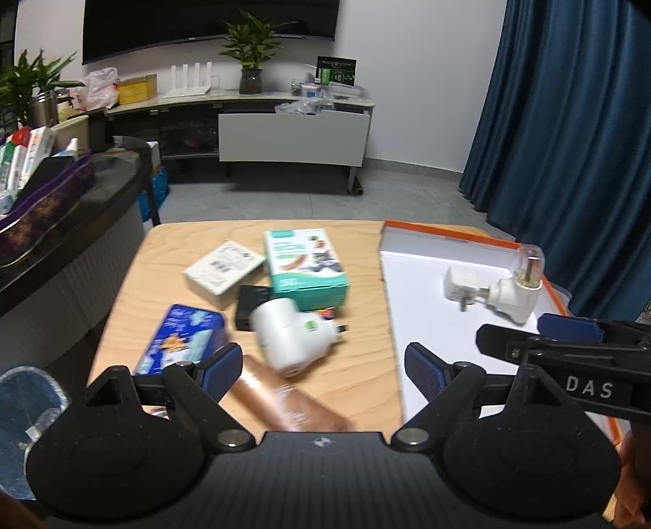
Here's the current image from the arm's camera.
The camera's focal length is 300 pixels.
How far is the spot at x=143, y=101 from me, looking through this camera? 1.103 m
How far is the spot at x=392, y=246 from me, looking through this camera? 0.413 m
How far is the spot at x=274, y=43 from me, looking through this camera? 1.050 m
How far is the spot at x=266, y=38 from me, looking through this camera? 1.017 m
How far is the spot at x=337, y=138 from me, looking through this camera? 1.149 m
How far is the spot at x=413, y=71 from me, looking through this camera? 1.329 m
